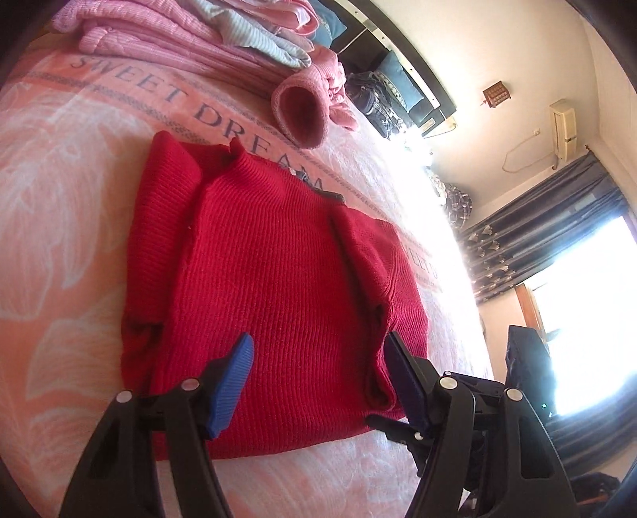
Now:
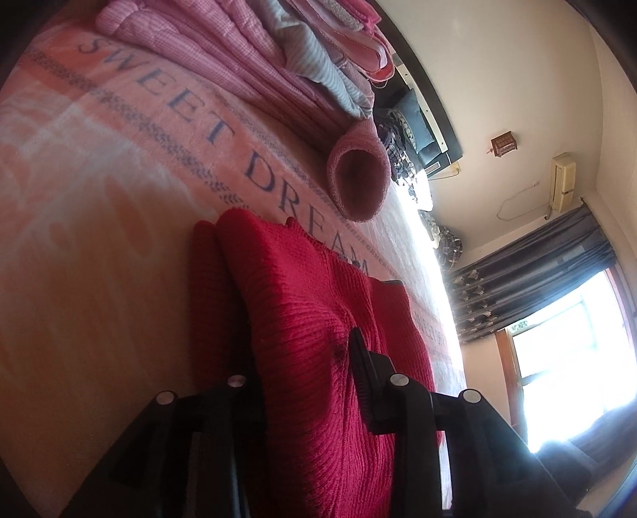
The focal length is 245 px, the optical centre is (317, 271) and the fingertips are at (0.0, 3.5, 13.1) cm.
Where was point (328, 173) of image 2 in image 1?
[273, 112]
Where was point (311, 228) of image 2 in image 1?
[255, 149]
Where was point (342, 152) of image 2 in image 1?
[280, 92]
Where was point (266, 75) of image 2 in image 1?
[211, 52]
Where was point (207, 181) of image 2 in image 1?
[163, 121]
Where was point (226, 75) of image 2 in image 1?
[181, 60]
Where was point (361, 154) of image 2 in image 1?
[296, 91]
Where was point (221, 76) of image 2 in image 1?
[177, 61]
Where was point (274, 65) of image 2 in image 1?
[215, 44]
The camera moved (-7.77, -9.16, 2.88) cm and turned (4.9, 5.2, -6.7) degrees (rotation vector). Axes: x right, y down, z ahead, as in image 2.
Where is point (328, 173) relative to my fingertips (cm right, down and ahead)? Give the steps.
In image 1: (273, 112)
Lens distortion: too large to triangulate
Estimated depth: about 27.9 cm
Right of the camera: about 1.2 cm
Down from the camera: about -11.8 cm
Offset = (right, down, depth) - fingertips = (1.2, -11.8, 27.9) - (0.0, 3.5, 13.1) = (1.2, -15.3, 14.8) cm
Would the fingertips close on that exact spot? no
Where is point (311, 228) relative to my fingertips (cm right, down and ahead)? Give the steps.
In image 1: (255, 149)
Lens distortion: too large to triangulate
Estimated depth: about 23.8 cm
Right of the camera = (x - centre x) * depth / focal length = (311 - 317) * 23.8 / 245 = -0.6 cm
Down from the camera = (y - centre y) * depth / focal length = (228 - 271) * 23.8 / 245 = -4.2 cm
Offset = (right, down, depth) - fingertips = (-0.6, -4.2, 23.8) - (0.0, 3.5, 13.1) = (-0.6, -7.7, 10.7) cm
Would the fingertips close on that exact spot? no
